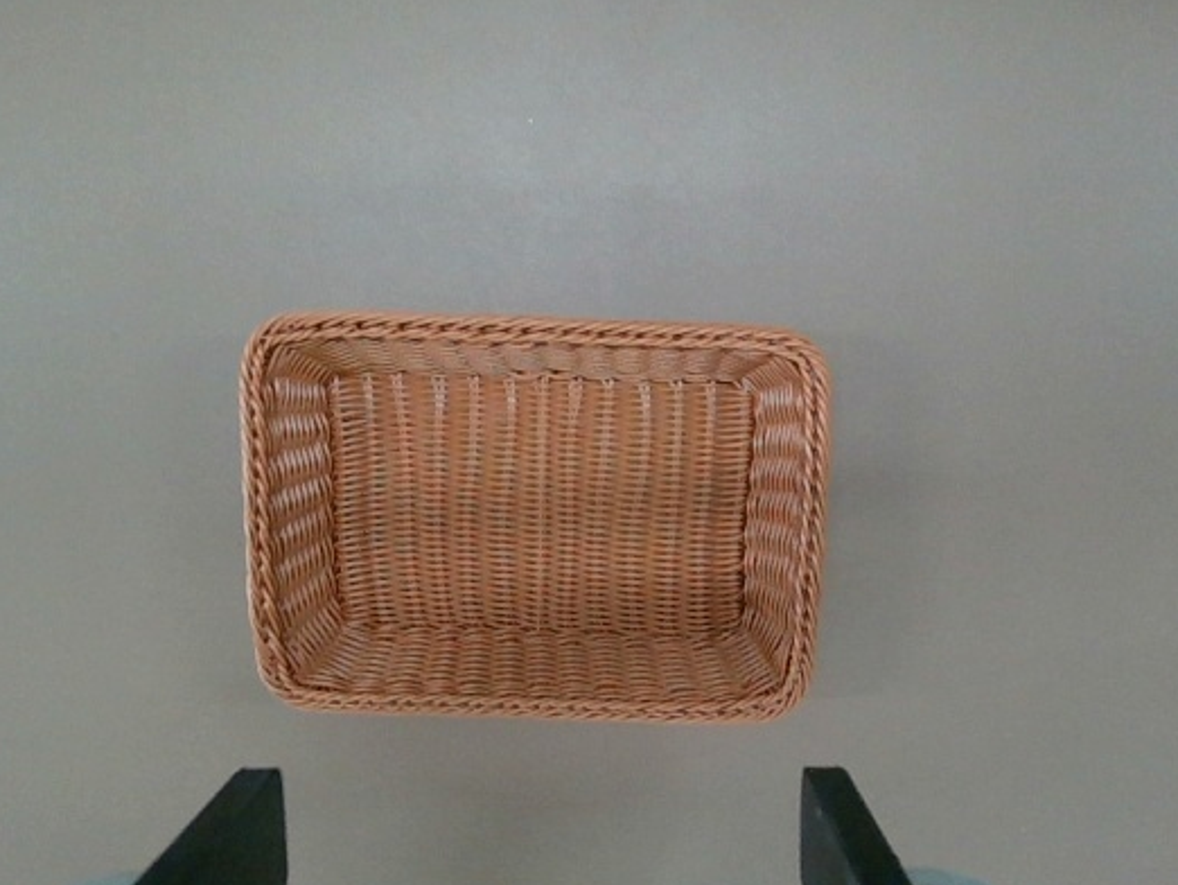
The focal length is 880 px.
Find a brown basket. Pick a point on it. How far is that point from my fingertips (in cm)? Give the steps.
Where the fingertips would meet: at (545, 787), depth ≈ 16.4 cm
Brown basket: at (515, 515), depth ≈ 57.6 cm
Forward = object depth − fingertip depth = 57.6 − 16.4 = 41.2 cm
Right of the fingertips ≈ -4.5 cm
Down from the fingertips ≈ -2.4 cm
Total distance = √(forward² + right² + down²) = √(41.2² + (-4.5)² + (-2.4)²) = 41.5 cm
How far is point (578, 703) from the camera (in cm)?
53.3
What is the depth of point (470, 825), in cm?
60.8
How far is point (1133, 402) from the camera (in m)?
0.565
